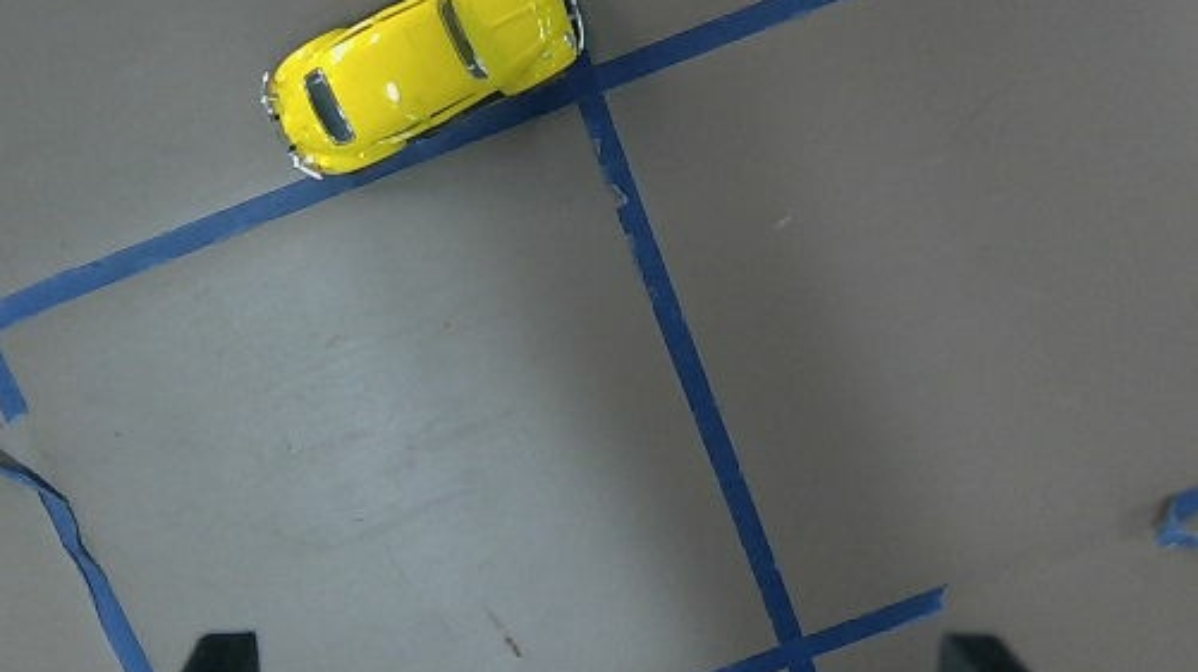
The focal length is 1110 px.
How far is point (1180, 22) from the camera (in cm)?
38.5
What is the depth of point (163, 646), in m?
0.41
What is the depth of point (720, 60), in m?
0.38
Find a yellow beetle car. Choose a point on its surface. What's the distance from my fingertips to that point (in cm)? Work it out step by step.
Where the fingertips would meet: at (589, 659), depth ≈ 16.0 cm
Yellow beetle car: at (489, 32), depth ≈ 33.7 cm
Forward = object depth − fingertip depth = 33.7 − 16.0 = 17.7 cm
Right of the fingertips ≈ -1.8 cm
Down from the fingertips ≈ -12.7 cm
Total distance = √(forward² + right² + down²) = √(17.7² + (-1.8)² + (-12.7)²) = 21.9 cm
